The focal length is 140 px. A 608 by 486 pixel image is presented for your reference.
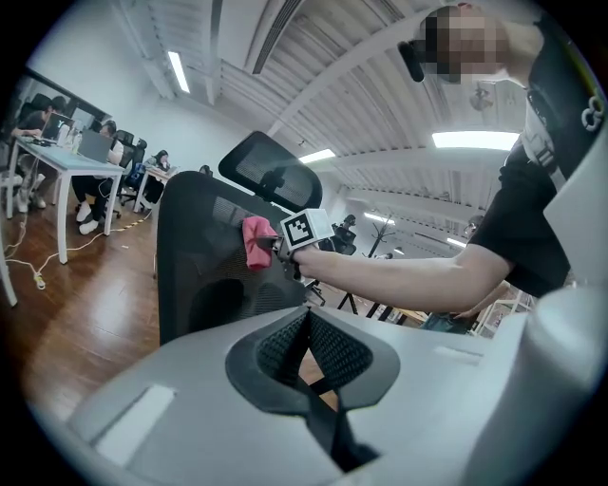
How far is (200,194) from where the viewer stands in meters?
0.26

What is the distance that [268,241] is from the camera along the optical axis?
342mm

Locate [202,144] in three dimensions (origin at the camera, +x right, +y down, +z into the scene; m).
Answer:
(-2.334, -2.171, 2.500)

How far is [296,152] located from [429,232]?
4.51 meters

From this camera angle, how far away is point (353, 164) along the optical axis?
2.77 meters

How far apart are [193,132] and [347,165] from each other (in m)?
3.61

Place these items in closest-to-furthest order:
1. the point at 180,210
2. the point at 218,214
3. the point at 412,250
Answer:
the point at 180,210 < the point at 218,214 < the point at 412,250

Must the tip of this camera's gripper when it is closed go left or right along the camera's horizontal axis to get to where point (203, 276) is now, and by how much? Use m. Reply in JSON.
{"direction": "left", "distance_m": 0.231}

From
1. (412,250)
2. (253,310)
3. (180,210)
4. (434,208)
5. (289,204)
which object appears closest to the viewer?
(180,210)

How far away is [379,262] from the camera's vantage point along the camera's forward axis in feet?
0.81

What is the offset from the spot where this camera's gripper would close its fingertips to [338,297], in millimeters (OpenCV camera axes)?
(657, 1107, 2618)

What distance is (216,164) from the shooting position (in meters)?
2.81

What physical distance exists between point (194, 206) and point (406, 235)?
5.37m

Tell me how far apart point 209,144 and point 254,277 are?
12.476ft

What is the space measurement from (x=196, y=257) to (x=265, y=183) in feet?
0.86

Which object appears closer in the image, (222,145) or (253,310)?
(253,310)

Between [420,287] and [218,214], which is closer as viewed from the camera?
[420,287]

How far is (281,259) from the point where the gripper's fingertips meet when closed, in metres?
0.21

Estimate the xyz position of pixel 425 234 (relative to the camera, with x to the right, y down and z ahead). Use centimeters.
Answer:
(367.4, -15.2, 367.1)

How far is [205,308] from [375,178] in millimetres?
3925

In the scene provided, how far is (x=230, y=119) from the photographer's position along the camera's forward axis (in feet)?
8.54

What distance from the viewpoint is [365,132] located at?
1971 mm

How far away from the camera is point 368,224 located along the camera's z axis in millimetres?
4615

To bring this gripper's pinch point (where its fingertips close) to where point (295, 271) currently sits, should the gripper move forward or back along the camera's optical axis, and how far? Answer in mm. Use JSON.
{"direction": "forward", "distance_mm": 207}

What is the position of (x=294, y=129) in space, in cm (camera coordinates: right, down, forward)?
(-22.5, -237.0, 263.3)

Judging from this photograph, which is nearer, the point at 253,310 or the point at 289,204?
the point at 253,310

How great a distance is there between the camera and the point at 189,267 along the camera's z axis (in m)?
0.25
